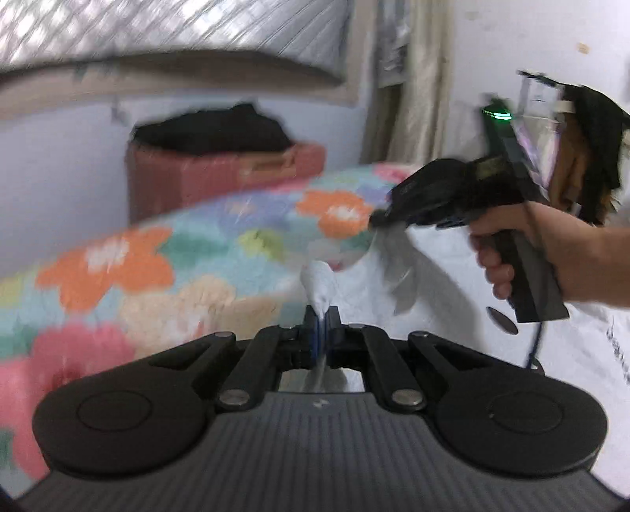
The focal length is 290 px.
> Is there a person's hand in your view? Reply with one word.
Yes
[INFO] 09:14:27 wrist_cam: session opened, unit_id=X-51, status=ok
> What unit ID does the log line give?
X-51
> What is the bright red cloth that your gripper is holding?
The cloth between your gripper's fingers is white, not red.
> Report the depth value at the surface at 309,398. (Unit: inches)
2.4
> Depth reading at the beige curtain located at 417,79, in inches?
44.8
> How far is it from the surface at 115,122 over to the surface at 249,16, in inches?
16.4
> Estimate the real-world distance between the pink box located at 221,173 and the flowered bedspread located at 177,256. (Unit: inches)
9.2
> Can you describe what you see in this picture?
Your black gripper pinches a piece of white fabric over a bed with a colourful floral cover, while a hand on the right holds another black gripper device near the same fabric.
